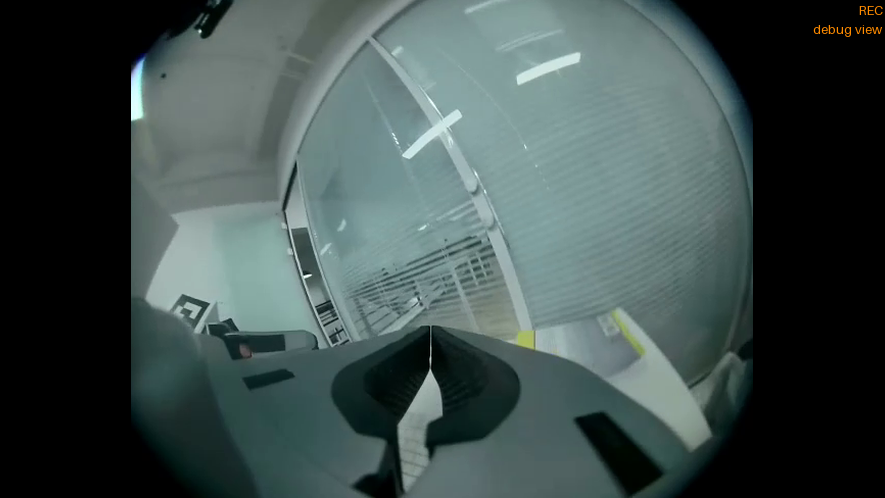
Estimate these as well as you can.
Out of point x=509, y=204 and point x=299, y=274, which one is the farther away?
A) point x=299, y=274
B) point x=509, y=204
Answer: A) point x=299, y=274
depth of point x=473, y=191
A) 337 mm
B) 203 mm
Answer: A) 337 mm
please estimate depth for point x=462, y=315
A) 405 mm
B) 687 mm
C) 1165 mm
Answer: A) 405 mm
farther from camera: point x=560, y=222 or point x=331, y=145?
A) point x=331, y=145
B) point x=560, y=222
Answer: A) point x=331, y=145
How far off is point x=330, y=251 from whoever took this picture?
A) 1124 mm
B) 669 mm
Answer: B) 669 mm
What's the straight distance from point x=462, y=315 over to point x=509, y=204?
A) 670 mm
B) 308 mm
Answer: B) 308 mm
